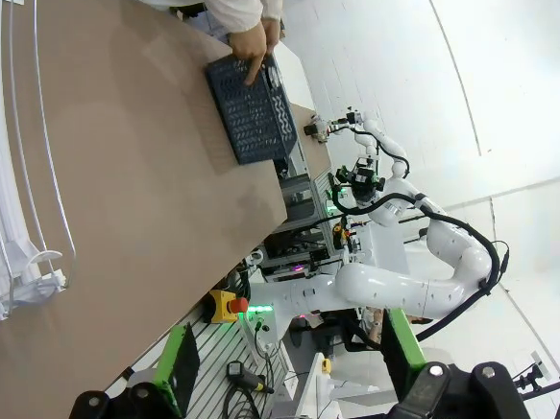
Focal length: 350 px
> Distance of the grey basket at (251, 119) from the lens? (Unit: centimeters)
~81.9 centimeters
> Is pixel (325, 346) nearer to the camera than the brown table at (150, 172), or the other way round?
The brown table at (150, 172)
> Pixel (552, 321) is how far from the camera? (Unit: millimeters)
~2283 millimeters
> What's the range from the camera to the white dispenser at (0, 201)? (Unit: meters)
~0.265 meters
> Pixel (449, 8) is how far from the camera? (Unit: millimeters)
~3070 millimeters
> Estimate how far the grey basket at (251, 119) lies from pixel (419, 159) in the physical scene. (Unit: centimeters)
~311.6 centimeters
